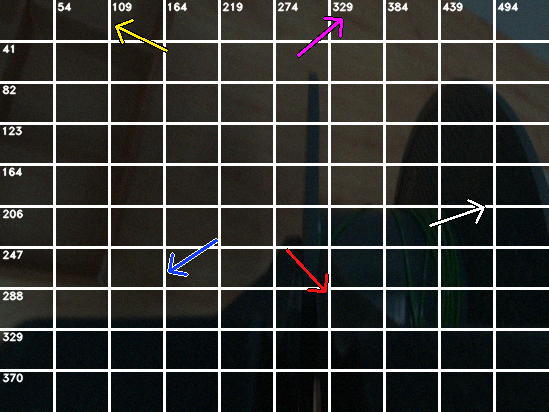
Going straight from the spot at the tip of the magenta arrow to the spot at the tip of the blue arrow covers 33.6 centimetres.
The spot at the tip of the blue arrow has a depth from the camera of 35.0 centimetres.
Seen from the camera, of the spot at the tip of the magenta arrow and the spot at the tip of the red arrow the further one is the spot at the tip of the magenta arrow.
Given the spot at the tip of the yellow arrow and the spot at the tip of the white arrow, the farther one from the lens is the spot at the tip of the yellow arrow.
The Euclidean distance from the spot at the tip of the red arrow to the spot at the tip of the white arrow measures 8.1 centimetres.
